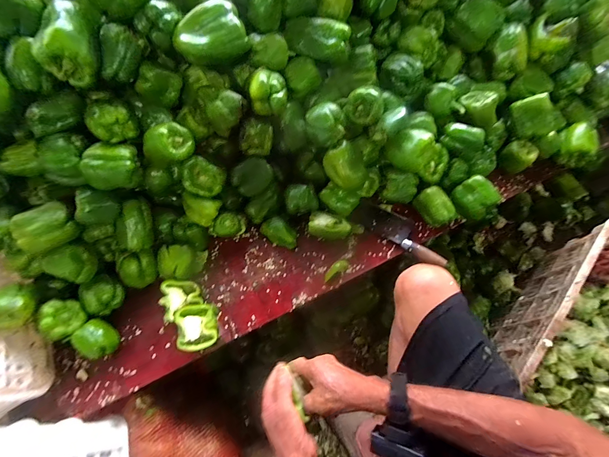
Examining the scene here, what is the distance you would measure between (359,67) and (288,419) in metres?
0.651

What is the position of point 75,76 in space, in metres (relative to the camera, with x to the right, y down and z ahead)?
(-0.357, -0.237, 0.452)

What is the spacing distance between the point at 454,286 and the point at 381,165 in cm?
30.8

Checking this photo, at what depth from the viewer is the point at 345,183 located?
57.7cm

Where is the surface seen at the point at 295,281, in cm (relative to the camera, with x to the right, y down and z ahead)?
(-1.9, 10.8, 59.4)

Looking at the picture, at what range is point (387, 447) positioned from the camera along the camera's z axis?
1.195 ft

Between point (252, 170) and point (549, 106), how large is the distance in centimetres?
62.2

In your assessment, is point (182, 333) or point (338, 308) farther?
point (338, 308)

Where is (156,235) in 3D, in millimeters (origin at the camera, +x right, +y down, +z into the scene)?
(-293, 14, 572)

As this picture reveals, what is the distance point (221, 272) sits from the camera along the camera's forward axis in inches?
23.70

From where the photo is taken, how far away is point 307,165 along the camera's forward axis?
622mm

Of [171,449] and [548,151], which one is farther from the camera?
[548,151]

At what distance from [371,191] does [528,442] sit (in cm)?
47.3

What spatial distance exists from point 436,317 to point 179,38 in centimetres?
62.6

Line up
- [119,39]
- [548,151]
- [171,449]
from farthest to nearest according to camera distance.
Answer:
[548,151] > [171,449] > [119,39]

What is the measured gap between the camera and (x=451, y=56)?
2.251ft

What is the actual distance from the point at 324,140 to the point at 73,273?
50.9 centimetres

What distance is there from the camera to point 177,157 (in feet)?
1.640

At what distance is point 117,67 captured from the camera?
0.464m

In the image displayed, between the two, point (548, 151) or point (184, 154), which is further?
point (548, 151)

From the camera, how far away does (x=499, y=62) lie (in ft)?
2.144

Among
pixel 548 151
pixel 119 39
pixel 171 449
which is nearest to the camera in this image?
pixel 119 39

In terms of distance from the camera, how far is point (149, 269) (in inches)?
22.33
